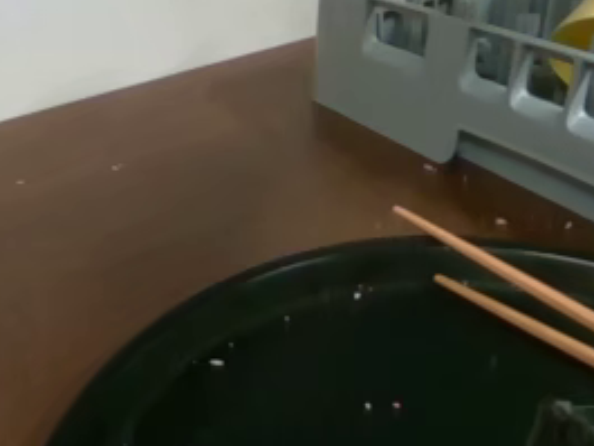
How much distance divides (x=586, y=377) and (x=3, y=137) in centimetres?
46.1

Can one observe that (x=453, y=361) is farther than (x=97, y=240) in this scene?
No

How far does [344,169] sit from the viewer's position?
53.7cm

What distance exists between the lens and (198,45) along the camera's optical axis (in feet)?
2.31

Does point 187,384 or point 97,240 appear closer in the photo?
point 187,384

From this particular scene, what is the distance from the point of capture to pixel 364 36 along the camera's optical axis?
1.857 feet

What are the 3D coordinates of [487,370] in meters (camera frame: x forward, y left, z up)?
(0.358, -0.085, -0.068)

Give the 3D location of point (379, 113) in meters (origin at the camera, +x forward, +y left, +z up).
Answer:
(0.575, -0.061, 0.085)

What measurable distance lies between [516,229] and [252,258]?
0.16 m

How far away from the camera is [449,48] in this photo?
0.50 meters

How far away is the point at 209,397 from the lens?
1.103 feet

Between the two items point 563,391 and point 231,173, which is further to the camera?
point 231,173

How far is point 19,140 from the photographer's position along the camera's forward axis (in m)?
0.58

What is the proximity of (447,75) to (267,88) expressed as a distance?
0.20 meters

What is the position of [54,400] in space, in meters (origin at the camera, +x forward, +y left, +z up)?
(0.340, 0.116, -0.085)

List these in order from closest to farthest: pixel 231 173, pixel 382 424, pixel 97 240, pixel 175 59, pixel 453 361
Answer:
pixel 382 424 → pixel 453 361 → pixel 97 240 → pixel 231 173 → pixel 175 59

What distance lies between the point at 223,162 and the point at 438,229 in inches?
7.40

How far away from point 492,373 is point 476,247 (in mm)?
75

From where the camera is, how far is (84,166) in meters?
0.54

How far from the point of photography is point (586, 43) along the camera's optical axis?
479 millimetres

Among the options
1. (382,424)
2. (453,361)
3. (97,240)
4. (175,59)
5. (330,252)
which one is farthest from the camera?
(175,59)

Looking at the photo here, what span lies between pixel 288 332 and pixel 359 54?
28.0 cm

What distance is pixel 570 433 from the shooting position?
9.3 cm
